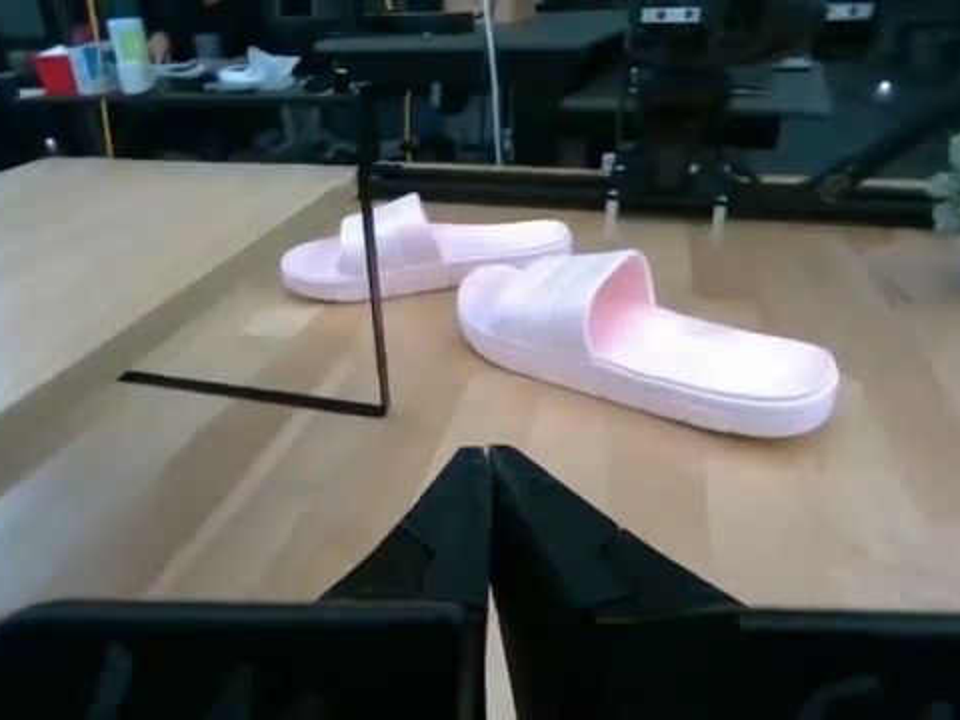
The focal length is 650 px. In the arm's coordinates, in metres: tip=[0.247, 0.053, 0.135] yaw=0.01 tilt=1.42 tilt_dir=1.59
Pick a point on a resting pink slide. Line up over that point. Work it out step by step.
Resting pink slide: pixel (565, 321)
Going straight down, the gripper lands: below the image
Offset right in the image ≈ 0.068 m
Offset up in the image ≈ 0.264 m
Image right, in the arm's axes = (cos(yaw), sin(yaw)) = (cos(0.01), sin(0.01)) = (1.000, 0.010)
Image up, in the arm's axes = (-sin(yaw), cos(yaw)) = (-0.010, 1.000)
Move = offset right · image right + offset up · image up = 0.068 · (1.000, 0.010) + 0.264 · (-0.010, 1.000) = (0.065, 0.265) m
Goal = tip + move = (0.247, 0.053) + (0.065, 0.265) = (0.312, 0.318) m
Distance to move = √(0.065² + 0.265²) = 0.273 m
Lined up already (within 0.02 m)? 0.273 ≥ 0.02, so no
